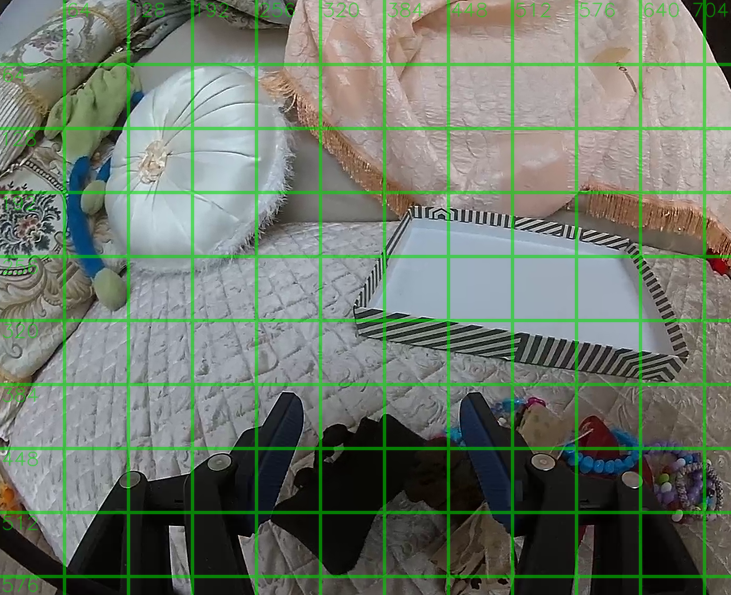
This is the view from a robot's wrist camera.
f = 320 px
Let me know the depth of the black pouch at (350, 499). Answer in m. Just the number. 0.156
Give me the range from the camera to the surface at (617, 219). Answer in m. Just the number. 0.382
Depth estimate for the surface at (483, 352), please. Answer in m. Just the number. 0.267
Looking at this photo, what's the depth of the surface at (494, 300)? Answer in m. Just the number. 0.323
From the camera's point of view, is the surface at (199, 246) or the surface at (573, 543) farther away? surface at (199, 246)
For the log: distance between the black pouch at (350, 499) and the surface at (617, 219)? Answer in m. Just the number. 0.519
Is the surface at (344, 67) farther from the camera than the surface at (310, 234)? no
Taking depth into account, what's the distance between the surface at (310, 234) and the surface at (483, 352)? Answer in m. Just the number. 0.354
